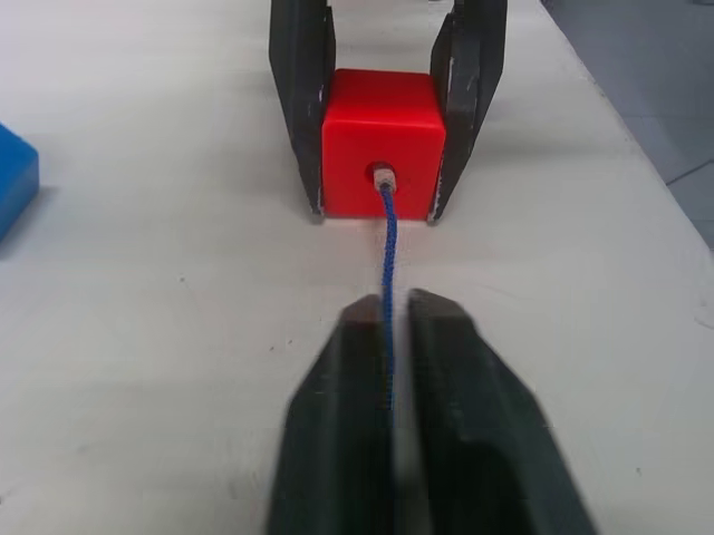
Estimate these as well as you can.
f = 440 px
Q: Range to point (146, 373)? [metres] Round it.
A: roughly 0.09 metres
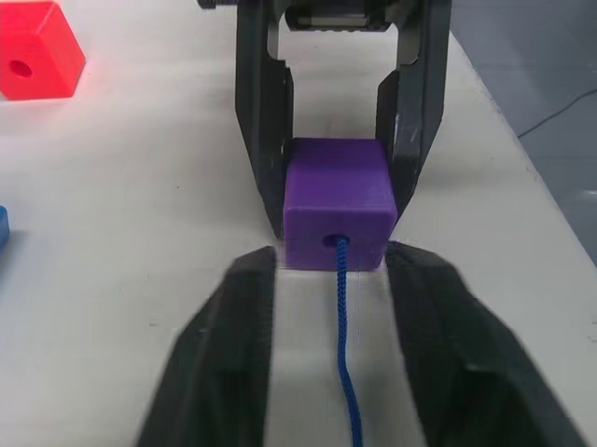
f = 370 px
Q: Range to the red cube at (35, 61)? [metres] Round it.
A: roughly 0.15 metres
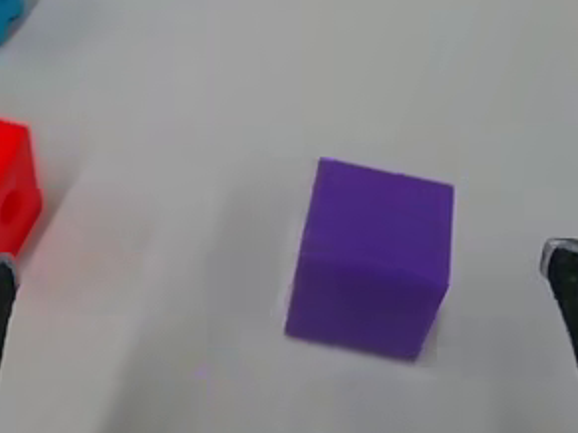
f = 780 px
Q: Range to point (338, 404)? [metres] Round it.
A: roughly 0.16 metres
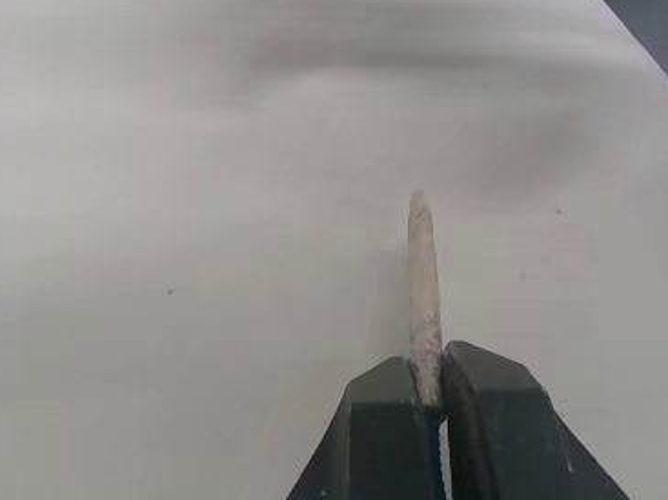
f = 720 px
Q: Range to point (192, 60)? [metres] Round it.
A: roughly 0.20 metres
